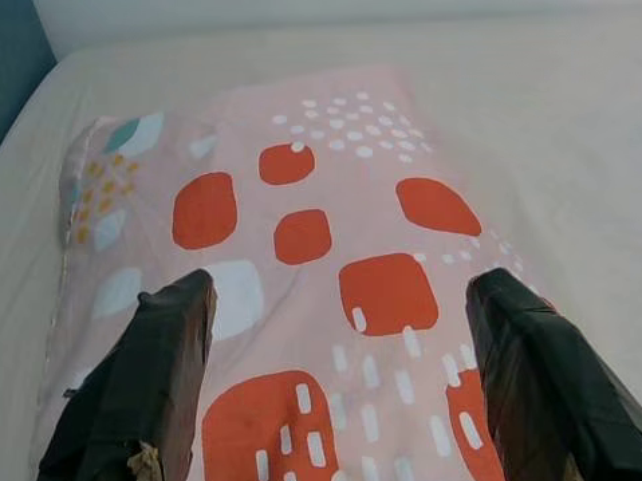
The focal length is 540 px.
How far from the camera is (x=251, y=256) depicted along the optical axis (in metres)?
0.336

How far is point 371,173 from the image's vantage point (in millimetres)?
390

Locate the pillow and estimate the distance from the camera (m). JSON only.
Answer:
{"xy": [300, 245], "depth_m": 0.339}

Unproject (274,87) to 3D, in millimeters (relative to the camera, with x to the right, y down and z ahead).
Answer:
(-43, -138, 485)

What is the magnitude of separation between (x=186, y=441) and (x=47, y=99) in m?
0.850

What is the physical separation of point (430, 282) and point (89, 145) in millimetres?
377

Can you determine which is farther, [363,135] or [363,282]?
[363,135]

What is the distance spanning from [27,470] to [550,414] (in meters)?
0.454

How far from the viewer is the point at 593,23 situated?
35.22 inches

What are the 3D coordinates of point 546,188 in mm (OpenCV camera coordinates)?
(248, -58, 615)

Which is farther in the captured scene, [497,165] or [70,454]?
[497,165]

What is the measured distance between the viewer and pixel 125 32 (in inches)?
35.64

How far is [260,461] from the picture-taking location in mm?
253

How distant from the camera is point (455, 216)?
14.50 inches

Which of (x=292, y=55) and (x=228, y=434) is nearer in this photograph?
(x=228, y=434)

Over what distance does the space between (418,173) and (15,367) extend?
0.395 metres

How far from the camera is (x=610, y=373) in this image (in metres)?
0.075

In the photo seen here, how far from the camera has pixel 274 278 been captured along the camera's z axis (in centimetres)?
32.4
